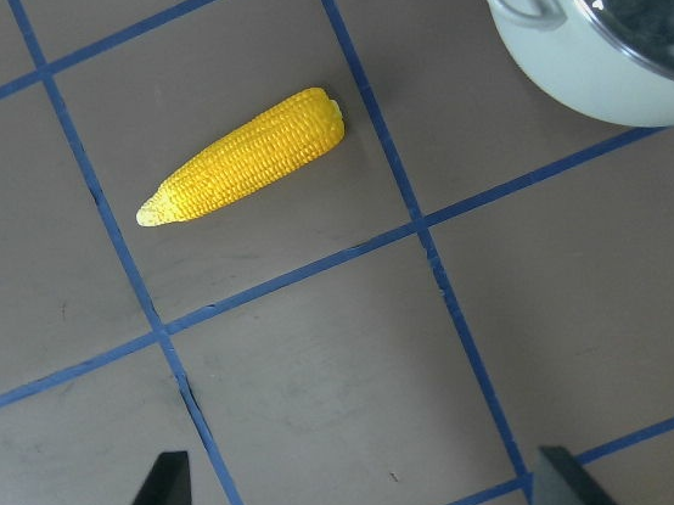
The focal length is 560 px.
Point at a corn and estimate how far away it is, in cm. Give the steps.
Pixel: (301, 129)
Edge pixels: (137, 221), (338, 107)
Span in pixels = sqrt((338 - 137)^2 + (221 - 107)^2) = 231 px
True span ≈ 18.7 cm
Depth = focal length * true span / span in pixels = 560 * 18.7 / 231 = 45.3 cm
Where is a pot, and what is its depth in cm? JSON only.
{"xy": [604, 35], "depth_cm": 32.2}
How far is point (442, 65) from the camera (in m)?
0.46
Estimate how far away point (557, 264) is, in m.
0.47
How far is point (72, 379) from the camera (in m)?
0.49
